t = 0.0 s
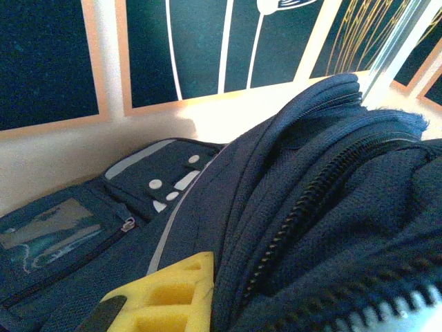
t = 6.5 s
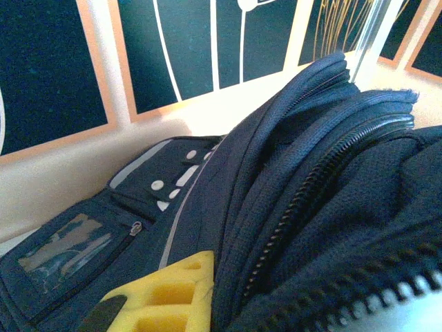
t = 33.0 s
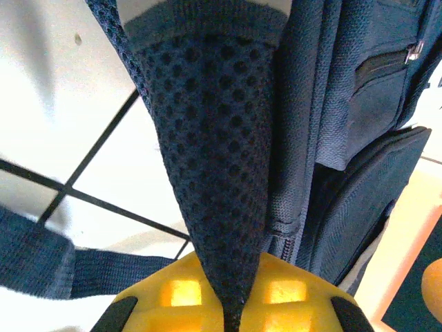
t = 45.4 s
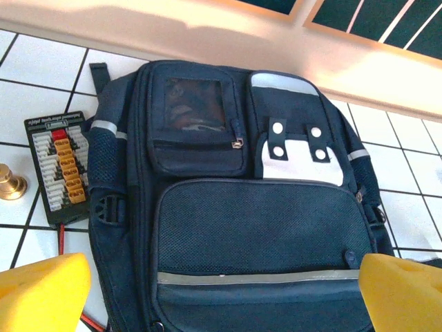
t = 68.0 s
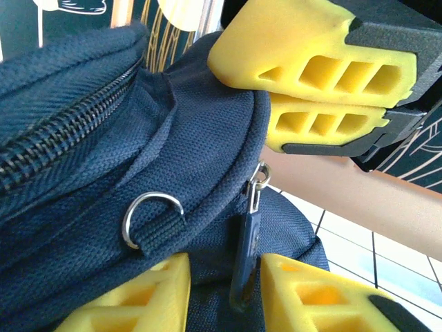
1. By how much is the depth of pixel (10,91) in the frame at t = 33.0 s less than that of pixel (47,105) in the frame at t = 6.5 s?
8.7 inches
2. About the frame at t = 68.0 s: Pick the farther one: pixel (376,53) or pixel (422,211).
pixel (422,211)
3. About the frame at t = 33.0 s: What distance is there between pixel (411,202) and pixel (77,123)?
around 32.2 inches
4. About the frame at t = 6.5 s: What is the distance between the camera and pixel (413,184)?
around 2.5 inches
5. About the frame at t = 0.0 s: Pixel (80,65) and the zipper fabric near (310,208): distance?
around 12.3 inches
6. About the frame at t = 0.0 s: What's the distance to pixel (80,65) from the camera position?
around 11.7 inches
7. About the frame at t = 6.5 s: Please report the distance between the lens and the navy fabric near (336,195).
around 2.9 inches
